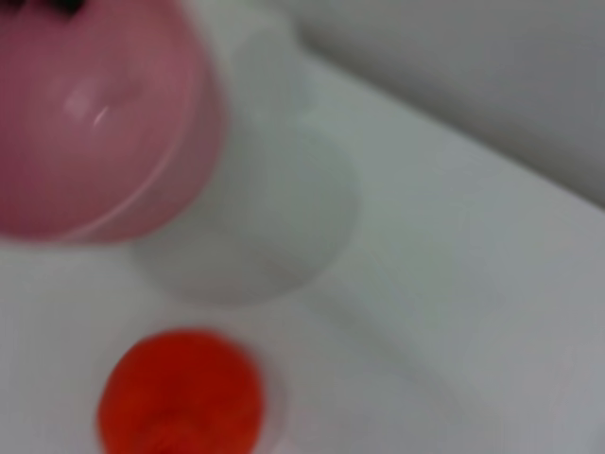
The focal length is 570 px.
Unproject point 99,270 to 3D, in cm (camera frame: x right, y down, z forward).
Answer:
(-13.4, 2.7, 36.8)

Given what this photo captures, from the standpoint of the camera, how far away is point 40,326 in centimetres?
35.5

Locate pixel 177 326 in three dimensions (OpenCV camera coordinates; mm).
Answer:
(-78, 58, 339)

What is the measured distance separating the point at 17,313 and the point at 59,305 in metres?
0.027

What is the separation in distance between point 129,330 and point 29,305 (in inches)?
2.82

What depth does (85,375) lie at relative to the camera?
335mm

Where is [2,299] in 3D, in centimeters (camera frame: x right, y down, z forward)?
(-19.5, 4.5, 36.7)

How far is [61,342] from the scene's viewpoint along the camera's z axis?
1.139 ft

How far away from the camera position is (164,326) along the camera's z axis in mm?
342

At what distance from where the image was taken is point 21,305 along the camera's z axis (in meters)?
0.364

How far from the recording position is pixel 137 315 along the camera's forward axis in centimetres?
34.9

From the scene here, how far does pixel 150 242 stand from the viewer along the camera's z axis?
0.373 meters

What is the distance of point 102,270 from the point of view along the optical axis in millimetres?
368

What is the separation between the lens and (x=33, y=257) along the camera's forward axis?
0.379 m
